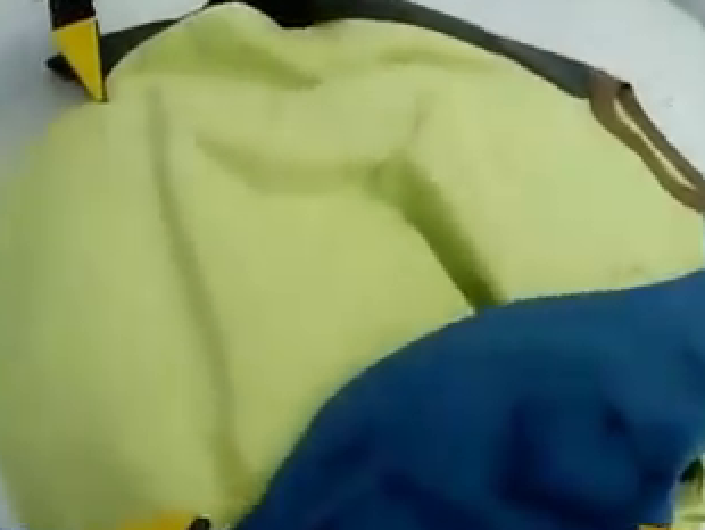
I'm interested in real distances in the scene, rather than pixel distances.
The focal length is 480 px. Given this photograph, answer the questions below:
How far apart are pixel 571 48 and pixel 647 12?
15.73 inches

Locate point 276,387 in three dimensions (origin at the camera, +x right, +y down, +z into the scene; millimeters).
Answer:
(-23, 37, 141)

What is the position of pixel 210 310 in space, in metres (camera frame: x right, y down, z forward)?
(-0.047, 0.014, 0.154)

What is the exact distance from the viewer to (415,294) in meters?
0.171

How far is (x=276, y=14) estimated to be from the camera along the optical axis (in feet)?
0.892

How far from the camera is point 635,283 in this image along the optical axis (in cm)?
18.7

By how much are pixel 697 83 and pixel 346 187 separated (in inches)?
19.06

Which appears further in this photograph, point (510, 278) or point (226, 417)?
point (510, 278)

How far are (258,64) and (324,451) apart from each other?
0.660 ft

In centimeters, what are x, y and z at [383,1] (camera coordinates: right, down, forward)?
(1.6, -17.0, 27.6)

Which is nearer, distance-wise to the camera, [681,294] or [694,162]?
[681,294]

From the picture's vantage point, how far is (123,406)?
5.15 inches

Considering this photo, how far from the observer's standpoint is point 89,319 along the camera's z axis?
146 mm

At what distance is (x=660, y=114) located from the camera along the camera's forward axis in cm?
32.4

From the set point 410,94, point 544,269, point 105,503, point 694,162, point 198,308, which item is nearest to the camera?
point 105,503

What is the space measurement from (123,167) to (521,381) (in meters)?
0.181

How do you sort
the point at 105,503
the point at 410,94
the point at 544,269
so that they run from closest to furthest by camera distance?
the point at 105,503
the point at 544,269
the point at 410,94

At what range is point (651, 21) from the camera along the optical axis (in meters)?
0.546

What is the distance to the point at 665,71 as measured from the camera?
15.93 inches

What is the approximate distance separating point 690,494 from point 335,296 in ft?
0.463

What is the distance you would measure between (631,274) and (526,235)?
0.180ft

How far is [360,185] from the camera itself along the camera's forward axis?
0.198 metres

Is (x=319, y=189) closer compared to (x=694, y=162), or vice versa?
(x=319, y=189)
